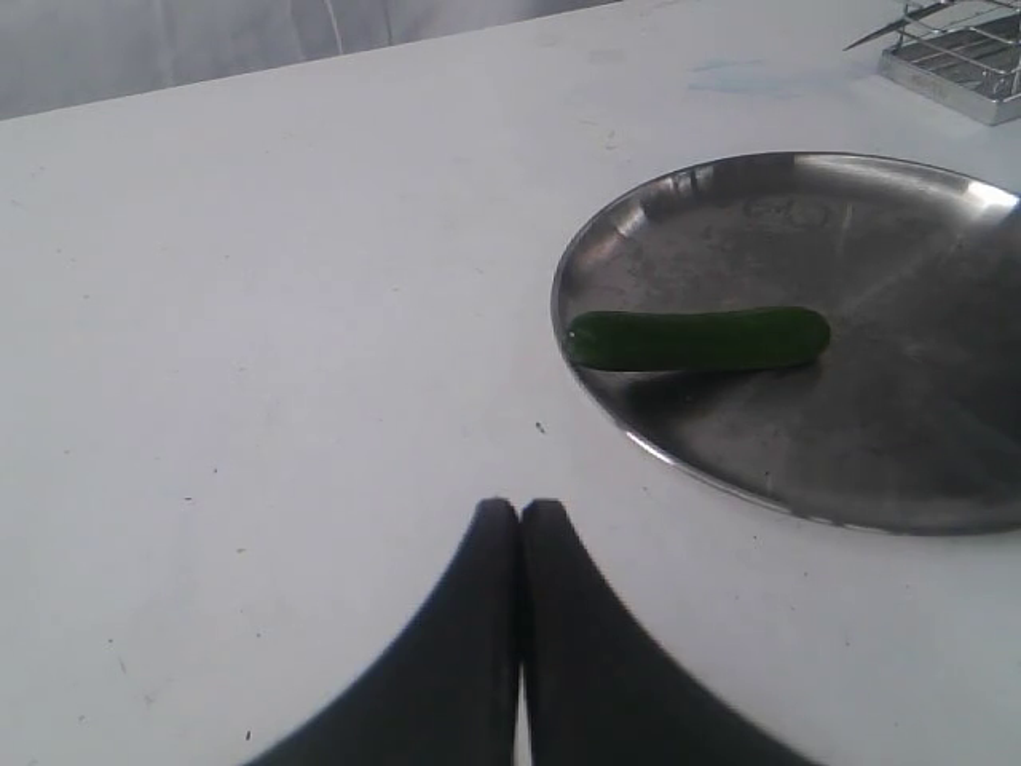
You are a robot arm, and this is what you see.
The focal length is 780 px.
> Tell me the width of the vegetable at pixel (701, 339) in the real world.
About 25 mm, judging by the image.
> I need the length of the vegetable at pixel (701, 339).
Estimated 111 mm.
